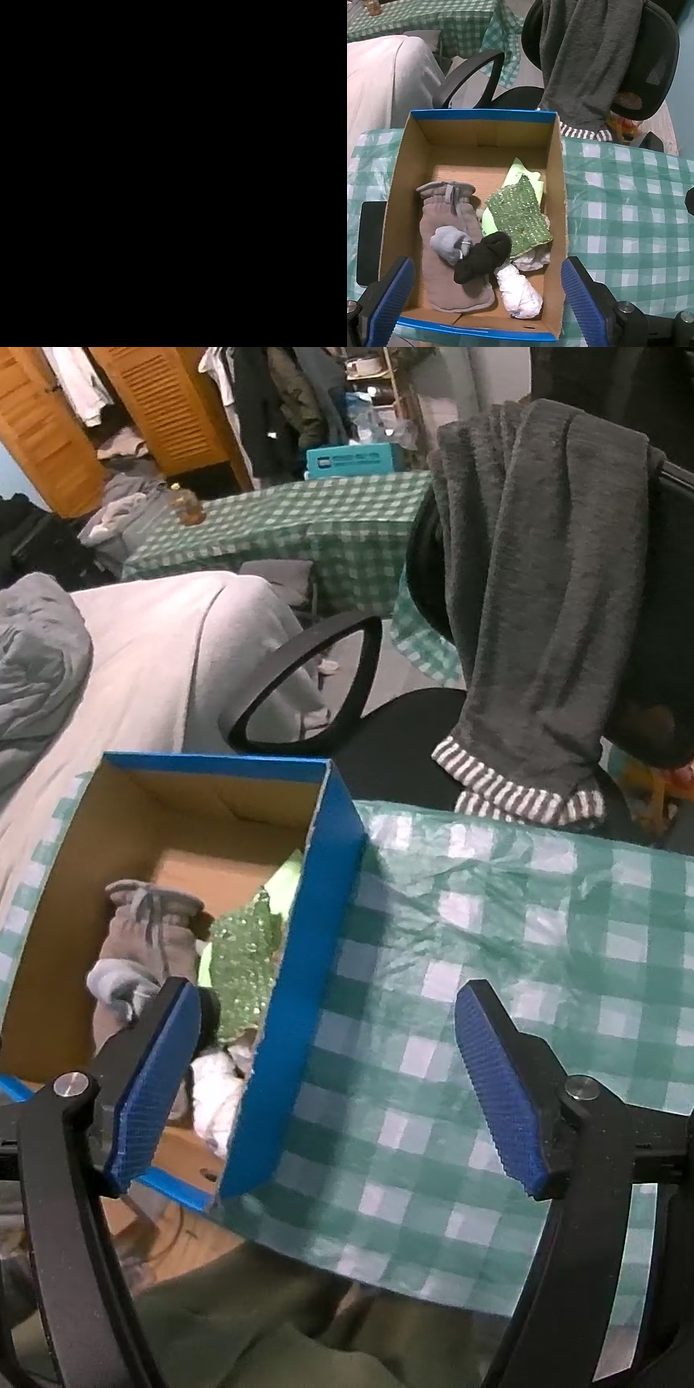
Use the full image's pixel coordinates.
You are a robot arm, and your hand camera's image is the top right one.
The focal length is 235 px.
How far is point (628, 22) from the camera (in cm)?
38.2
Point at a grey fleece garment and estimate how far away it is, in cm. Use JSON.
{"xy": [583, 49], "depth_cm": 51.2}
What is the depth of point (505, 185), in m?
0.37
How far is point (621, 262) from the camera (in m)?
0.35
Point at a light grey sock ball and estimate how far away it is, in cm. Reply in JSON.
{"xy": [447, 242], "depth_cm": 29.8}
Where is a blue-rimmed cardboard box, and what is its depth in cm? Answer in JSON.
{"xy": [484, 116], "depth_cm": 33.5}
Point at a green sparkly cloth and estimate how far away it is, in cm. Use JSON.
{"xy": [518, 215], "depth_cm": 33.1}
